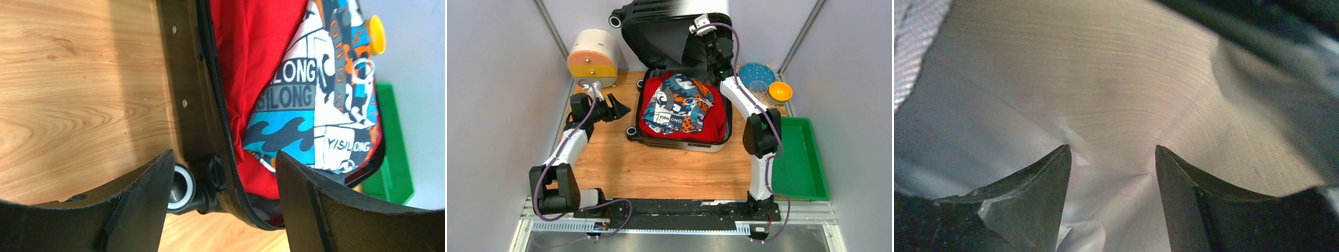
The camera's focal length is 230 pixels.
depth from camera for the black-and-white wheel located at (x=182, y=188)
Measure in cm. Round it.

It's about 25 cm away.

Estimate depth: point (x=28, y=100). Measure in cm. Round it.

Close to 22 cm.

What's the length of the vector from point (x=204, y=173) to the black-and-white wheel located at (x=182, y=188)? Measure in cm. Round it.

It's about 3 cm.

